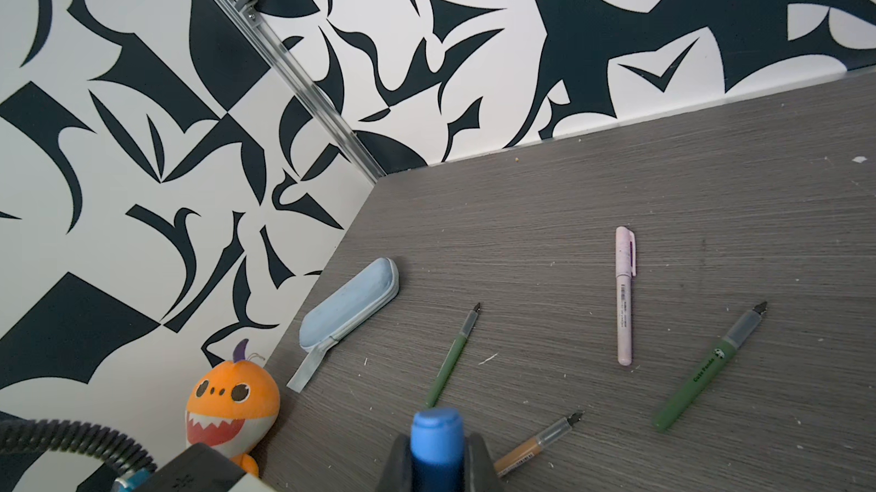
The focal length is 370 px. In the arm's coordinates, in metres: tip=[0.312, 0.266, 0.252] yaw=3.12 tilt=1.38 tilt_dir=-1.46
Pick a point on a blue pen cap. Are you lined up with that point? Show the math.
Blue pen cap: at (436, 430)
Where the gripper would land if lowered vertically: (444, 452)
Gap right in the picture ≈ 0.007 m, after correcting for the viewing angle (in raw pixels, the point is left of the landing spot)
Gap up in the picture ≈ -0.001 m
Picture right, in the arm's axes = (cos(yaw), sin(yaw)) = (cos(3.12), sin(3.12)) = (-1.000, 0.022)
Picture up, in the arm's axes = (-sin(yaw), cos(yaw)) = (-0.022, -1.000)
Move = gap right × picture right + gap up × picture up = 0.007 × (-1.000, 0.022) + (-0.001) × (-0.022, -1.000) = (-0.007, 0.001) m
Goal = tip + move = (0.312, 0.266) + (-0.007, 0.001) = (0.305, 0.267) m
Distance to move = √((-0.007)² + 0.001²) = 0.007 m
Lined up (within 0.02 m)? 0.007 < 0.02, so yes
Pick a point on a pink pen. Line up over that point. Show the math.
Pink pen: at (625, 297)
Where the gripper would land if lowered vertically: (444, 452)
Gap right in the picture ≈ 0.051 m
Gap up in the picture ≈ 0.191 m
Picture right, in the arm's axes = (cos(yaw), sin(yaw)) = (cos(3.12), sin(3.12)) = (-1.000, 0.022)
Picture up, in the arm's axes = (-sin(yaw), cos(yaw)) = (-0.022, -1.000)
Move = gap right × picture right + gap up × picture up = 0.051 × (-1.000, 0.022) + 0.191 × (-0.022, -1.000) = (-0.055, -0.190) m
Goal = tip + move = (0.312, 0.266) + (-0.055, -0.190) = (0.257, 0.076) m
Distance to move = √((-0.055)² + (-0.190)²) = 0.198 m
Lined up to begin with (within 0.02 m)? 0.198 ≥ 0.02, so no
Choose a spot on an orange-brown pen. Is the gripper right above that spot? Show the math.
Orange-brown pen: at (539, 442)
Where the gripper would land if lowered vertically: (444, 452)
Gap right in the picture ≈ -0.057 m, after correcting for the viewing angle (in raw pixels, the point is right of the landing spot)
Gap up in the picture ≈ 0.097 m
Picture right, in the arm's axes = (cos(yaw), sin(yaw)) = (cos(3.12), sin(3.12)) = (-1.000, 0.022)
Picture up, in the arm's axes = (-sin(yaw), cos(yaw)) = (-0.022, -1.000)
Move = gap right × picture right + gap up × picture up = -0.057 × (-1.000, 0.022) + 0.097 × (-0.022, -1.000) = (0.055, -0.098) m
Goal = tip + move = (0.312, 0.266) + (0.055, -0.098) = (0.367, 0.168) m
Distance to move = √(0.055² + (-0.098)²) = 0.112 m
Lined up (within 0.02 m)? 0.112 ≥ 0.02, so no
